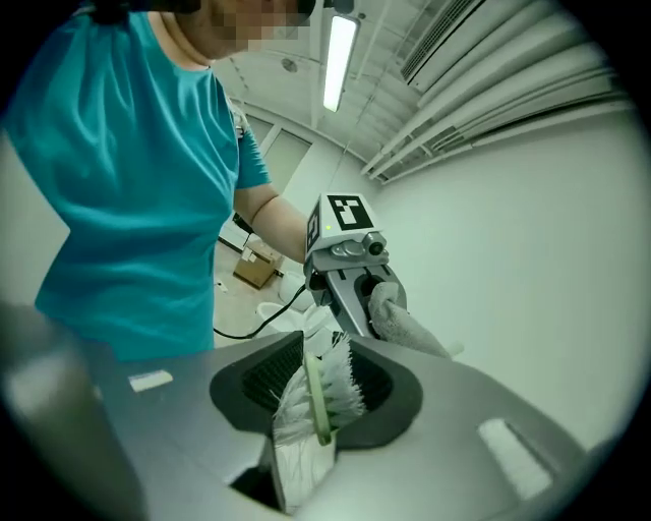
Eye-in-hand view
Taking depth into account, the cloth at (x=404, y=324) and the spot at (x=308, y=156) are 10.2 ft apart.
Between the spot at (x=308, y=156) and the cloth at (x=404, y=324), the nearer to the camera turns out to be the cloth at (x=404, y=324).
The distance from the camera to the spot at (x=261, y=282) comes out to 7.0 ft.
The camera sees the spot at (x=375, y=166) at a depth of 7.6 ft.
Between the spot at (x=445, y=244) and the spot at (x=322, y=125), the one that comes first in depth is the spot at (x=445, y=244).
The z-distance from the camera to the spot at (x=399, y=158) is 5.3 ft.
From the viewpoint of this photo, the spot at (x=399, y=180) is 6.9 ft away.
